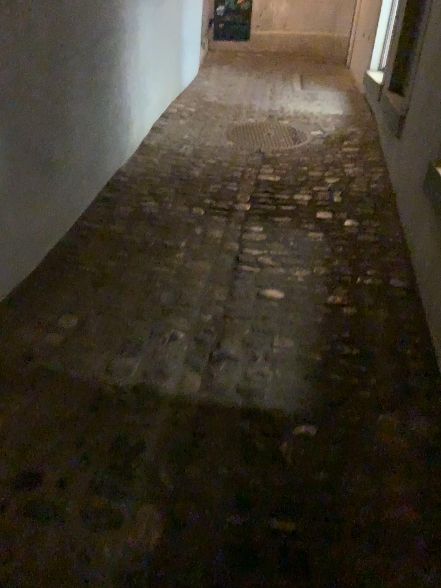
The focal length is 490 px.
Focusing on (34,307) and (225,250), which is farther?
(225,250)

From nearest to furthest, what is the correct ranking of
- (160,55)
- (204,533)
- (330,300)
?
(204,533) < (330,300) < (160,55)

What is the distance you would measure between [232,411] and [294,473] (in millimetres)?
282

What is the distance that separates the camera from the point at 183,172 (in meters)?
3.22

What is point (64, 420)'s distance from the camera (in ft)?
4.80

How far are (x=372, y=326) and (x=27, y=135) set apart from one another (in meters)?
1.56

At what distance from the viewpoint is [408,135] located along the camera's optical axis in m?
2.69

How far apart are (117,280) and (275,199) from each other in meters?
1.23

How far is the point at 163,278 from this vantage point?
2143 millimetres

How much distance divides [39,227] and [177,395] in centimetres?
103

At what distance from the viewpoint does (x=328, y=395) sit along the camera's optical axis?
1.60 m

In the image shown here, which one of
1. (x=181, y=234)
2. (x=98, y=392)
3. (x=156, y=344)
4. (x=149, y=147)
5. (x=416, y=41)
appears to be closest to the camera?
(x=98, y=392)

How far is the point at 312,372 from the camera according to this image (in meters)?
1.68

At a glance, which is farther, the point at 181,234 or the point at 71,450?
the point at 181,234

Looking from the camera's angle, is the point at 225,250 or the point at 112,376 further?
the point at 225,250

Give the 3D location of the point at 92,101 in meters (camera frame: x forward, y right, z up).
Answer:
(2.60, -0.68, 1.00)

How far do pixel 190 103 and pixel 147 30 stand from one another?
1.19 m

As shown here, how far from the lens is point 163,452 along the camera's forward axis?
139 cm

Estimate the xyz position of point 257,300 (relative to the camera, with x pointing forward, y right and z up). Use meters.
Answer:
(2.03, 0.16, -0.06)

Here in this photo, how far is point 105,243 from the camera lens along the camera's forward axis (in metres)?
2.36

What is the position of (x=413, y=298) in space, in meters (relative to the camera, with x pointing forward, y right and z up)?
(2.02, 0.81, -0.05)

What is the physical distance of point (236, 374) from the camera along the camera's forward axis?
5.48 feet

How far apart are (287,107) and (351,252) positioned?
301 centimetres
